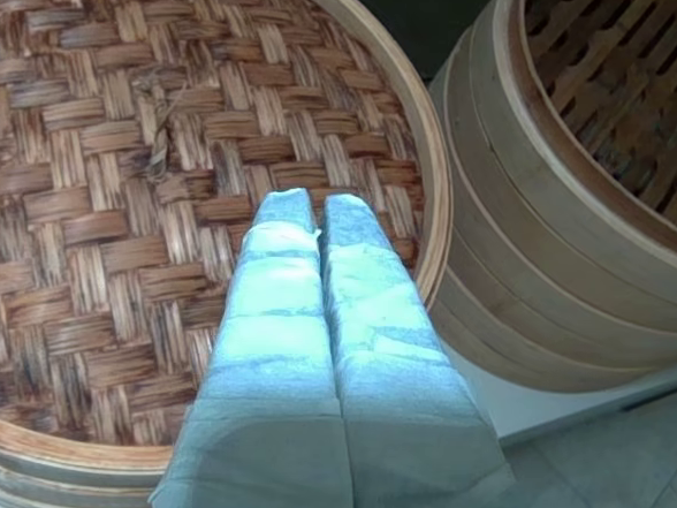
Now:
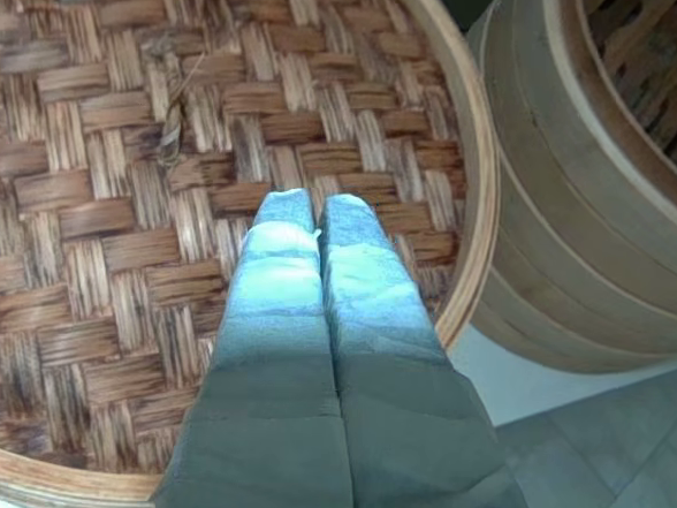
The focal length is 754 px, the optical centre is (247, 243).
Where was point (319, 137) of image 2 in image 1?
[290, 157]
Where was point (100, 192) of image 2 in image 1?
[98, 206]
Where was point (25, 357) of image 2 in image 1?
[34, 348]
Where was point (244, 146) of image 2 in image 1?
[223, 165]
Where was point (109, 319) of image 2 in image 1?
[107, 314]
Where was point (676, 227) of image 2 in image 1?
[624, 238]
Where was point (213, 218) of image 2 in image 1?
[197, 226]
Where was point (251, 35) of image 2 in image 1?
[228, 72]
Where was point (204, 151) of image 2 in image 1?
[188, 169]
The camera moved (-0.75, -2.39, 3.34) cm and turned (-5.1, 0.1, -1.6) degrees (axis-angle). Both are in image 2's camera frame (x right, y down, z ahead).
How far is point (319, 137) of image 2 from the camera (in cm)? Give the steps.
Match in image 1: (290, 157)
Lens distortion: small
Without the rotation = (290, 157) rotated by (5.1, -0.1, 1.6) degrees = (293, 89)
Disparity in y = 89 - 137 = -48 px
Pixels from centre = 89 - 243 = -154 px
Depth = (focal length * move down - pixels from centre * move ahead) / disparity = (754 * (-2.39) - (-154) * 3.34) / (-48) = (-1802.06 - (-514.36)) / (-48) = -1287.7 / (-48) = 26.8 cm
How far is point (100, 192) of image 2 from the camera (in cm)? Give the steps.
Match in image 1: (98, 206)
Lens distortion: small
Without the rotation = (98, 206) rotated by (5.1, -0.1, 1.6) degrees = (97, 134)
Disparity in y = 134 - 192 = -58 px
Pixels from centre = 134 - 243 = -109 px
Depth = (focal length * move down - pixels from centre * move ahead) / disparity = (754 * (-2.39) - (-109) * 3.34) / (-58) = (-1802.06 - (-364.06)) / (-58) = -1438 / (-58) = 24.8 cm
